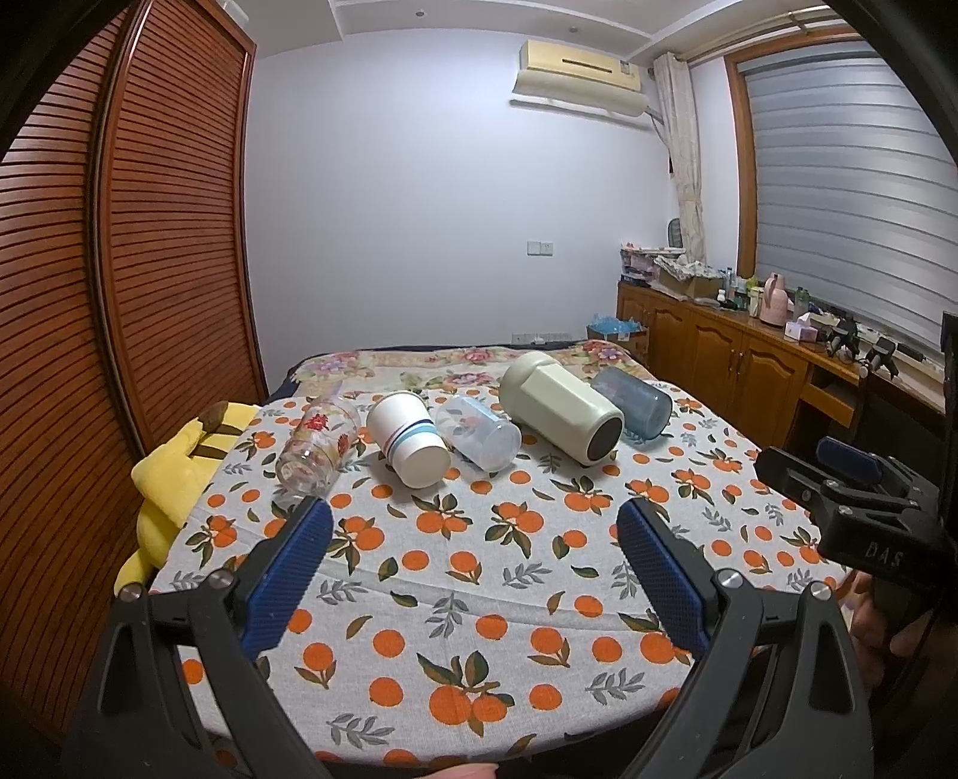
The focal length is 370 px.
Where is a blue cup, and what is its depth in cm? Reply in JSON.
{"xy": [635, 405], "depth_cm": 41.8}
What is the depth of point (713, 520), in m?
0.290
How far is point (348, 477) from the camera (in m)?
0.357
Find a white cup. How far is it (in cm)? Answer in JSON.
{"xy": [411, 444], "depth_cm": 32.6}
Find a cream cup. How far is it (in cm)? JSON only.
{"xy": [563, 411], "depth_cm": 37.3}
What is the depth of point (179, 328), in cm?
72.5
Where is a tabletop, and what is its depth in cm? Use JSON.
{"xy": [479, 600], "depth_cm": 22.9}
